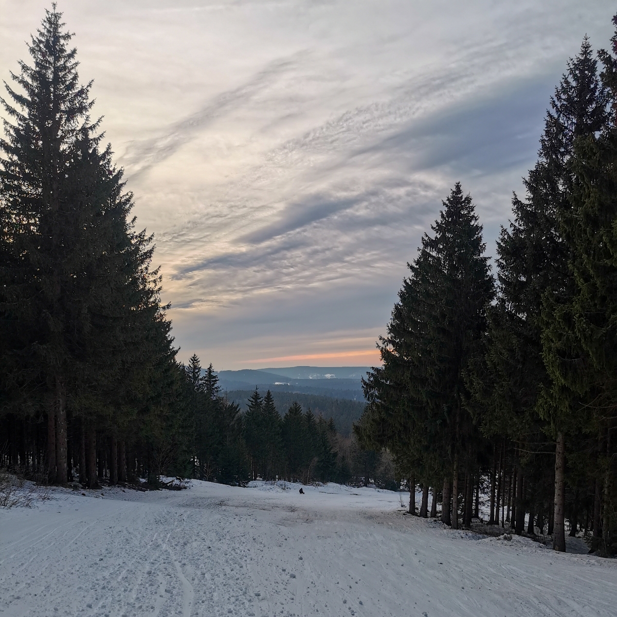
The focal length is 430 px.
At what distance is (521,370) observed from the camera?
13.3 meters

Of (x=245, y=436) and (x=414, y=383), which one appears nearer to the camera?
(x=414, y=383)

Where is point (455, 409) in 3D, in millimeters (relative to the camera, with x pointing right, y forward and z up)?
(6042, 17688, -4144)

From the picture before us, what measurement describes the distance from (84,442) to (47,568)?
15581mm

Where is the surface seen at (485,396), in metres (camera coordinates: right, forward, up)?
(6.12, 14.95, -3.04)

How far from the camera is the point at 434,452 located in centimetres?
1786

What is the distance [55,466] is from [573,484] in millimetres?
18799

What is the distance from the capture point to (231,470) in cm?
5444

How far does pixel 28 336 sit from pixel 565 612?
1749cm

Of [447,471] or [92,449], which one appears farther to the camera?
[92,449]

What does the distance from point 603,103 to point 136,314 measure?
764 inches

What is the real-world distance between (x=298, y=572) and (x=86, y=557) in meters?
3.92

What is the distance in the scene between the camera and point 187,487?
33625 mm

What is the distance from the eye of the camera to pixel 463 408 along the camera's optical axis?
1719cm

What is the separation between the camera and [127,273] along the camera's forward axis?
21078mm

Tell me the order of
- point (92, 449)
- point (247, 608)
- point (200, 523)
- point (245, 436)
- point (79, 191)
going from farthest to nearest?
point (245, 436)
point (92, 449)
point (79, 191)
point (200, 523)
point (247, 608)

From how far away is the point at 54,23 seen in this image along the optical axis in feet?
56.2

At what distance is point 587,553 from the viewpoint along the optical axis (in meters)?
14.9

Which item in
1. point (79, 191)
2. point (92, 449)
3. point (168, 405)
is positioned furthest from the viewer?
point (168, 405)

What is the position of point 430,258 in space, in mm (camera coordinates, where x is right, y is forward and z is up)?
(5446, 19312, 2222)

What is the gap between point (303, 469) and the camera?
73.2 meters

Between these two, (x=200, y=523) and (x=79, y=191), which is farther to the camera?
(x=79, y=191)

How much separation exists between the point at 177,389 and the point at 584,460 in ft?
94.7
